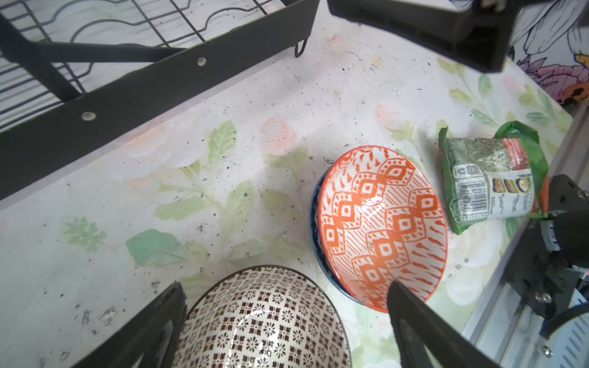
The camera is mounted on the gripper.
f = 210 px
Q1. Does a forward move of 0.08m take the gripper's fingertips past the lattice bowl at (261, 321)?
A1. yep

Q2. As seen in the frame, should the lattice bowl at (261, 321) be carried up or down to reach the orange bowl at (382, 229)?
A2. up

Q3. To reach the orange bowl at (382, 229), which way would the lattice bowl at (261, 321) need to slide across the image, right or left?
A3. right

